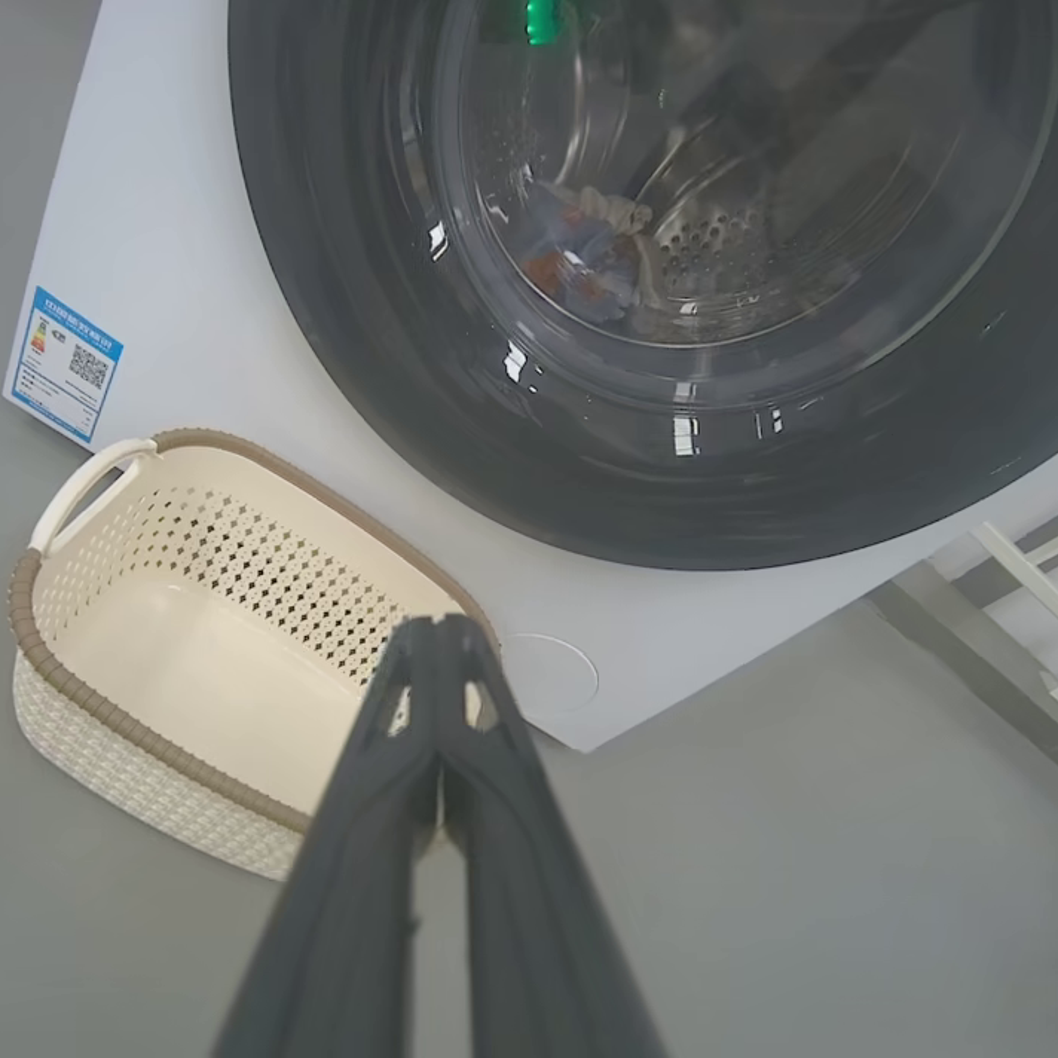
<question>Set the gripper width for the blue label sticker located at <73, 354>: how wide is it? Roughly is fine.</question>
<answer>7 cm</answer>
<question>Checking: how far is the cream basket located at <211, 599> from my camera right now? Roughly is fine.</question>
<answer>57 cm</answer>
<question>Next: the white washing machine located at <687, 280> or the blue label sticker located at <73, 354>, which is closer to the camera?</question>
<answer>the white washing machine</answer>
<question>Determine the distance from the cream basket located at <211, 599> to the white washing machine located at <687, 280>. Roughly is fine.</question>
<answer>41 cm</answer>
